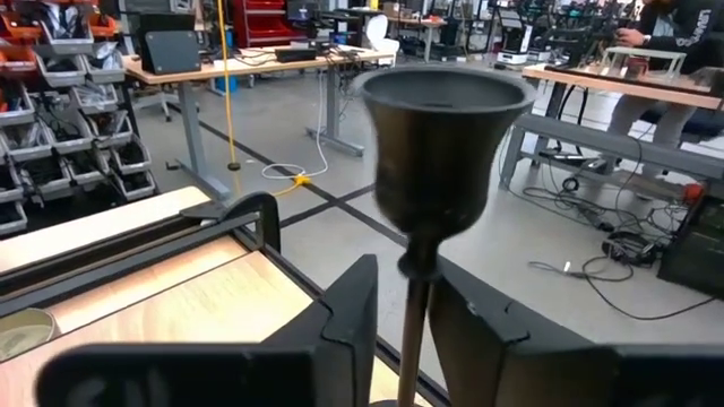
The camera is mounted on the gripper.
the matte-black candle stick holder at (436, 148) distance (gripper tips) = 5 cm
